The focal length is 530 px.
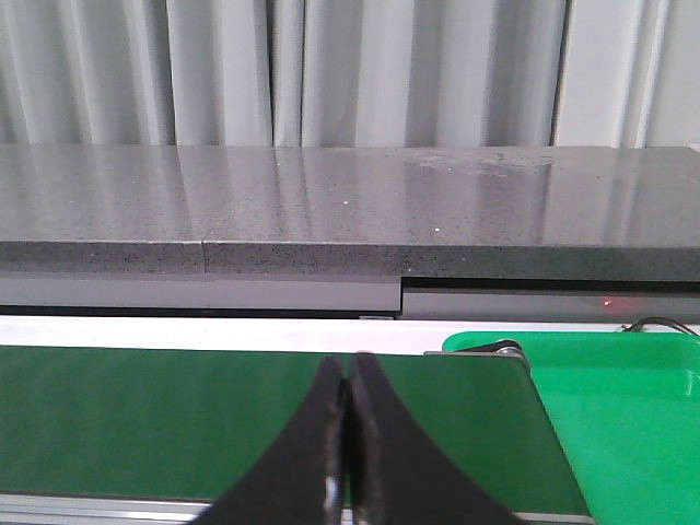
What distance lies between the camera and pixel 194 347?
21.31 inches

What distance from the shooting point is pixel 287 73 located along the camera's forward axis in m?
0.936

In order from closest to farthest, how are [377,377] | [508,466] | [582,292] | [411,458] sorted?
[411,458], [377,377], [508,466], [582,292]

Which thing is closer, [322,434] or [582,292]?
[322,434]

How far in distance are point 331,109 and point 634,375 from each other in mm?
667

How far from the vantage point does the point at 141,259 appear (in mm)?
575

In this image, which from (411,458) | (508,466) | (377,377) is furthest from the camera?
(508,466)

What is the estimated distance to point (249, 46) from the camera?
929 millimetres

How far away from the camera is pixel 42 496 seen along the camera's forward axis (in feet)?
0.955

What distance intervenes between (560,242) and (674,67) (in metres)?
0.571

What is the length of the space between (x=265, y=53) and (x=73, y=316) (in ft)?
1.822

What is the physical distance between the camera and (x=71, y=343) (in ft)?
1.820

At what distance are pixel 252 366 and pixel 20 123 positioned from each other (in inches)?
35.10

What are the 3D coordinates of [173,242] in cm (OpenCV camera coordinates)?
(-19.1, -0.9, 56.7)

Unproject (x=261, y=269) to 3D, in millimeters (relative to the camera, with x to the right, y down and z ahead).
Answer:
(-100, 20, 577)

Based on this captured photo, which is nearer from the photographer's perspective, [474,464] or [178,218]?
[474,464]

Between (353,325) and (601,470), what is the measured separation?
0.266 metres

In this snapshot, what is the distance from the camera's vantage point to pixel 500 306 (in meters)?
0.581

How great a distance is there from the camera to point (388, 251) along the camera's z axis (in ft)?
1.838

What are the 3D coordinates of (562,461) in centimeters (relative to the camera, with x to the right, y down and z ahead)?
(11.9, 11.9, 30.7)

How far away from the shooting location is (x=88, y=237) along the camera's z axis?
1.892 feet

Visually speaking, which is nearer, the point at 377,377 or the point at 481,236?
the point at 377,377

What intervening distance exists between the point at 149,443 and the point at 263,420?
0.222ft
